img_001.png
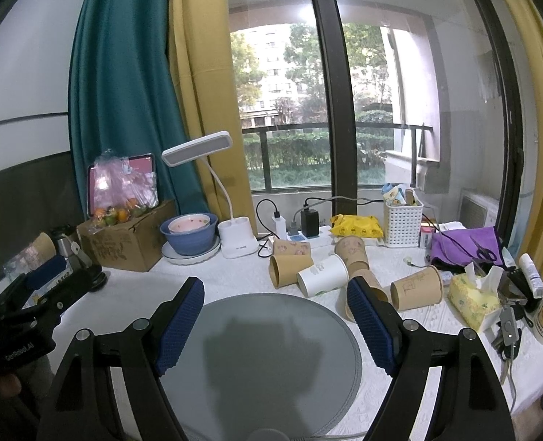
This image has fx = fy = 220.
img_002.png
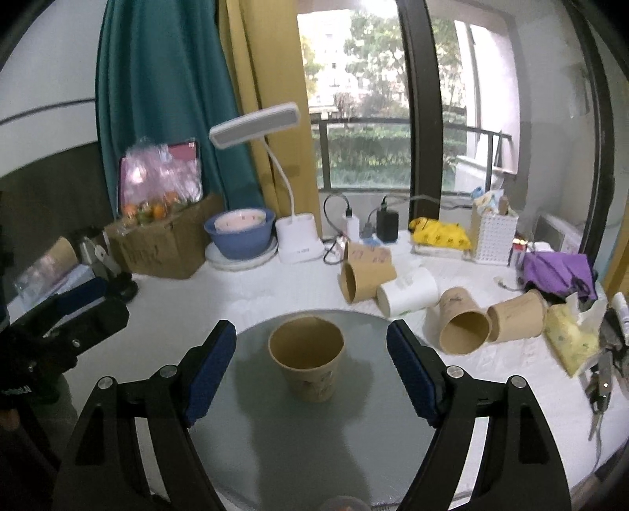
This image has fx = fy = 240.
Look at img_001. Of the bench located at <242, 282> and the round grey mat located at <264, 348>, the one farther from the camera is the bench.
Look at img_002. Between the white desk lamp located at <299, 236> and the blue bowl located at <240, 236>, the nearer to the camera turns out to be the blue bowl.
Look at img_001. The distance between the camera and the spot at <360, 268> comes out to 40.2cm.
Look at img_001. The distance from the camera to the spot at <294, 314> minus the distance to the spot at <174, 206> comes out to -31.5cm.
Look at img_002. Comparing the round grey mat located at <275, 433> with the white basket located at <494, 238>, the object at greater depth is the white basket.
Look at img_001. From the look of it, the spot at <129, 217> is 53.2cm from the camera.
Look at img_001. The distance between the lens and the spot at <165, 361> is 6.6cm.
